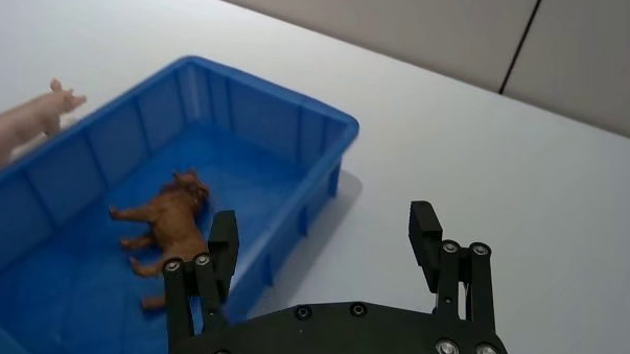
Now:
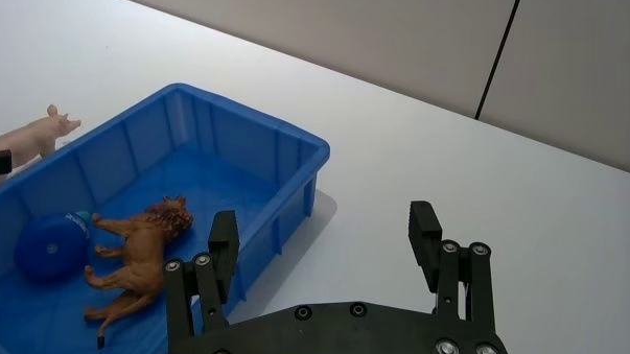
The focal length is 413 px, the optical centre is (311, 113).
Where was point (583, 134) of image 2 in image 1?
[619, 110]
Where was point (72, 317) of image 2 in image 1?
[88, 305]
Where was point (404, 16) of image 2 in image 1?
out of view
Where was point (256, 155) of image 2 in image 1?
[276, 132]
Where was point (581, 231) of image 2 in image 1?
[620, 212]
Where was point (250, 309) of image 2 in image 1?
[276, 296]
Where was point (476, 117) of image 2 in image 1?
[501, 92]
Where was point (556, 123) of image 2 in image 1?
[590, 99]
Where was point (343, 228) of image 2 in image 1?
[369, 209]
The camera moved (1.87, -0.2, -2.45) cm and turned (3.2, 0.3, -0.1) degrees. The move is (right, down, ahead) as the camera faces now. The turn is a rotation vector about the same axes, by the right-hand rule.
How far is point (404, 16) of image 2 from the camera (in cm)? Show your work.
Match in image 1: out of view, so can't triangulate
Depth ≈ 49.4 cm
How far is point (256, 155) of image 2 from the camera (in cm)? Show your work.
Match in image 1: (276, 132)
Lens distortion: small
With the camera's turn undone = (276, 132) rotated by (-3.2, -0.3, 0.1) degrees = (274, 155)
Shift in x = 274 − 256 = 18 px
Pixels from centre = 274 − 311 = -37 px
Depth = (focal length × move right − pixels from centre × move ahead) ÷ shift = (413 × 1.87 − (-37) × (-2.45)) ÷ 18 = (772.31 − 90.65) ÷ 18 = 681.66 ÷ 18 = 37.9 cm
